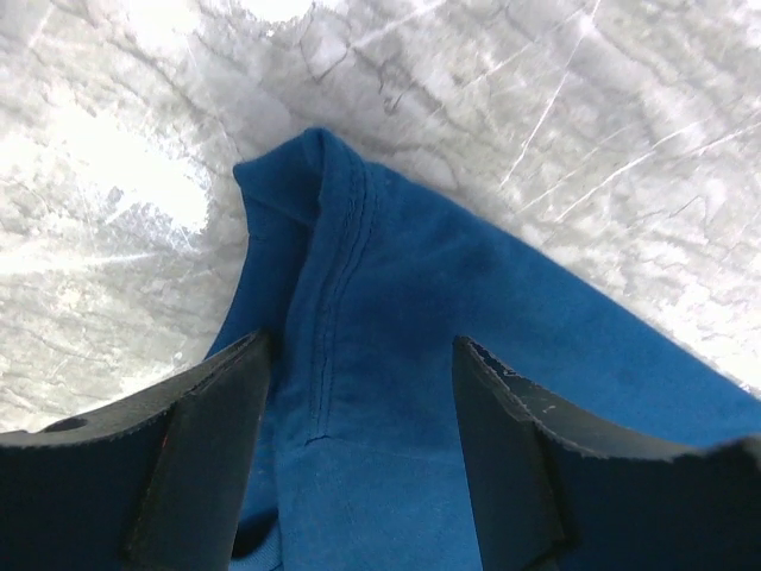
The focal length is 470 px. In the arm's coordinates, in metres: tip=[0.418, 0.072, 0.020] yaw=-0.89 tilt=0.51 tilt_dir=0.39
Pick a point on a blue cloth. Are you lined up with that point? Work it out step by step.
Blue cloth: at (369, 270)
Spot straight below the gripper: (359, 340)
Offset right in the image ~ 0.002 m
Offset up in the image ~ 0.024 m
Image right, in the arm's axes = (cos(yaw), sin(yaw)) = (cos(-0.89), sin(-0.89)) = (0.629, -0.777)
Image up, in the arm's axes = (-sin(yaw), cos(yaw)) = (0.777, 0.629)
Move = offset right * image right + offset up * image up = 0.002 * (0.629, -0.777) + 0.024 * (0.777, 0.629) = (0.020, 0.014) m
Target = tip + move = (0.418, 0.072) + (0.020, 0.014) = (0.438, 0.086) m
Distance to move = sqrt(0.020**2 + 0.014**2) = 0.024 m
Lined up (within 0.02 m)? 0.024 >= 0.02, so no
